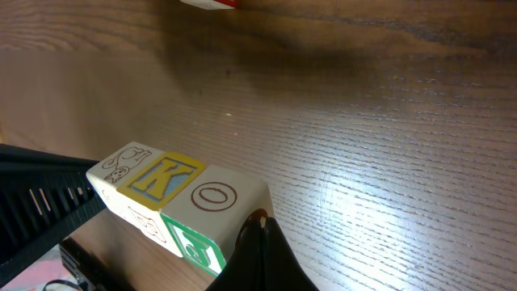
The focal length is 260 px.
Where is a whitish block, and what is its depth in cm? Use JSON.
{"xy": [207, 212], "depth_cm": 9.3}
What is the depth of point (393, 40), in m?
0.144
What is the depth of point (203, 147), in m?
0.251
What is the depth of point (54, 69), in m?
0.411
